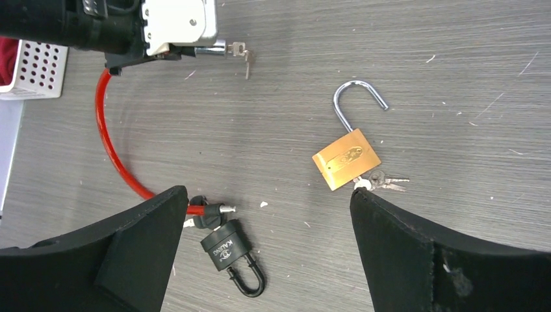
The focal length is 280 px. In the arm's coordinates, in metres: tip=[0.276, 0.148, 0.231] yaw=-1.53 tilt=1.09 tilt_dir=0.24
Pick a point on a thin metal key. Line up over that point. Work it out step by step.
Thin metal key: pixel (381, 181)
Spot straight below the gripper: (333, 202)
Error right in the image ≈ 0.058 m
Error up in the image ≈ 0.024 m
Image right, in the arm's axes = (cos(yaw), sin(yaw)) = (cos(-1.53), sin(-1.53)) = (0.041, -0.999)
Image up, in the arm's axes = (-sin(yaw), cos(yaw)) = (0.999, 0.041)
Move = error right * image right + error up * image up = 0.058 * (0.041, -0.999) + 0.024 * (0.999, 0.041) = (0.026, -0.057) m
Target = tip + move = (0.276, 0.148) + (0.026, -0.057) = (0.302, 0.091) m
Length of the move = sqrt(0.026^2 + (-0.057)^2) = 0.063 m
Lined up already (within 0.02 m)? 0.063 >= 0.02, so no
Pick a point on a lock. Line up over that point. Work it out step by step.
Lock: pixel (226, 245)
Spot straight below the gripper: (333, 202)
Error right in the image ≈ -0.135 m
Error up in the image ≈ -0.053 m
Image right, in the arm's axes = (cos(yaw), sin(yaw)) = (cos(-1.53), sin(-1.53)) = (0.041, -0.999)
Image up, in the arm's axes = (-sin(yaw), cos(yaw)) = (0.999, 0.041)
Move = error right * image right + error up * image up = -0.135 * (0.041, -0.999) + (-0.053) * (0.999, 0.041) = (-0.058, 0.133) m
Target = tip + move = (0.276, 0.148) + (-0.058, 0.133) = (0.218, 0.281) m
Length of the move = sqrt((-0.058)^2 + 0.133^2) = 0.145 m
Lined up already (within 0.02 m)? 0.145 >= 0.02, so no
